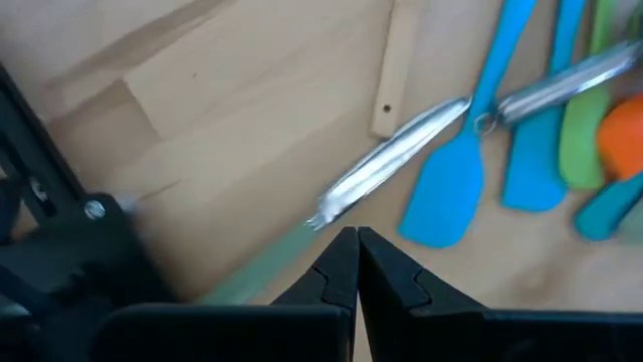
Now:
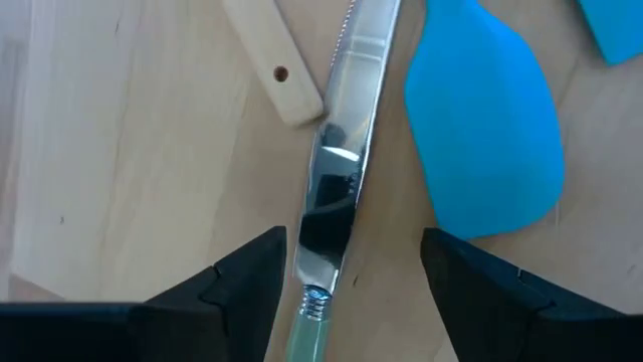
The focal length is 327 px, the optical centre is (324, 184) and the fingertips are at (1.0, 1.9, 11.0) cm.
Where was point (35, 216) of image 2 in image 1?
[178, 61]
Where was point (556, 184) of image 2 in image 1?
[456, 237]
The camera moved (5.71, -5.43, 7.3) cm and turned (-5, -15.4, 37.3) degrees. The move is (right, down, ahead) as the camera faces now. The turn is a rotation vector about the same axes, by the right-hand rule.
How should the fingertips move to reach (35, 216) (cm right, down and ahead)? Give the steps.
In image 1: (178, 61)
Lens distortion: small
With the camera's turn undone = (178, 61) rotated by (5, 15.4, -37.3) degrees = (219, 124)
Disparity in x = 219 - 35 = 184 px
Pixels from centre = 219 - 324 = -105 px
Depth = (focal length * move right - pixels from centre * move ahead) / disparity = (327 * 5.71 - (-105) * 7.3) / 184 = (1867.17 - (-766.5)) / 184 = 2633.67 / 184 = 14.3 cm
Right of the camera: about -12.8 cm
Down from the camera: about 1.4 cm
Offset = (right, down, depth) - fingertips = (-12.8, 1.4, 14.3) - (1.0, 1.9, 11.0) = (-13.8, -0.5, 3.3) cm
If I closed now, would that point be between the fingertips? no
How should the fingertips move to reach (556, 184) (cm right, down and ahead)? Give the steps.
In image 1: (456, 237)
Lens distortion: small
With the camera's turn undone = (456, 237) rotated by (5, 15.4, -37.3) degrees = (565, 79)
Disparity in y = 79 - 184 = -105 px
Pixels from centre = 79 - 184 = -105 px
Depth = (focal length * move down - pixels from centre * move ahead) / disparity = (327 * (-5.43) - (-105) * 7.3) / (-105) = (-1775.61 - (-766.5)) / (-105) = -1009.11 / (-105) = 9.6 cm
Right of the camera = (x - centre x) * depth / focal length = (556 - 324) * 9.6 / 327 = 6.8 cm
Down from the camera = (y - centre y) * depth / focal length = (184 - 184) * 9.6 / 327 = 0.0 cm
Offset = (right, down, depth) - fingertips = (6.8, 0.0, 9.6) - (1.0, 1.9, 11.0) = (5.8, -1.9, -1.4) cm
If I closed now, would that point be between the fingertips? no
